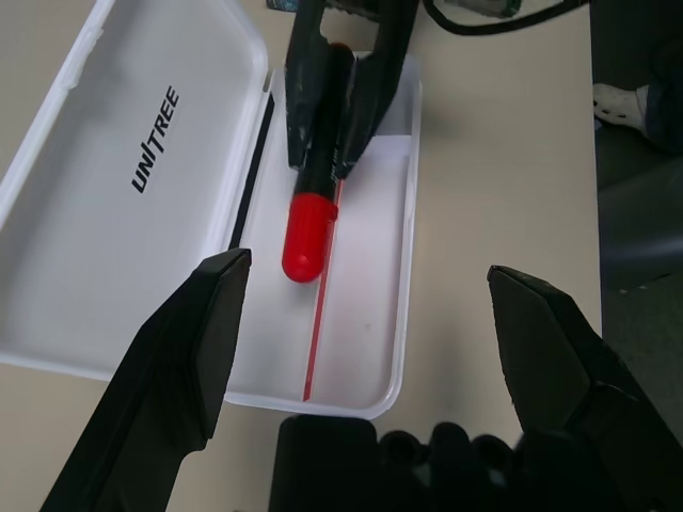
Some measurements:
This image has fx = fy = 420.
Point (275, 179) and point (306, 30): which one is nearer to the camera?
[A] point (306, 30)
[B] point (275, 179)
[A] point (306, 30)
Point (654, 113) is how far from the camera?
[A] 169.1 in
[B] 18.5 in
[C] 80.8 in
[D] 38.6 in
[D] 38.6 in
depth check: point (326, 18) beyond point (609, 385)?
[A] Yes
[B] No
[A] Yes
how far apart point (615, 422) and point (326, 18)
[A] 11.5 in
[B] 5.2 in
[A] 11.5 in
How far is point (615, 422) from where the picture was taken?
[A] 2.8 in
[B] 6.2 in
[A] 2.8 in
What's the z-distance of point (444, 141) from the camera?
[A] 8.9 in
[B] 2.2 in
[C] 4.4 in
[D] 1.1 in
[A] 8.9 in
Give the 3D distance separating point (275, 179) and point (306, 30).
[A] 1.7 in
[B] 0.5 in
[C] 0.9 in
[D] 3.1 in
[D] 3.1 in
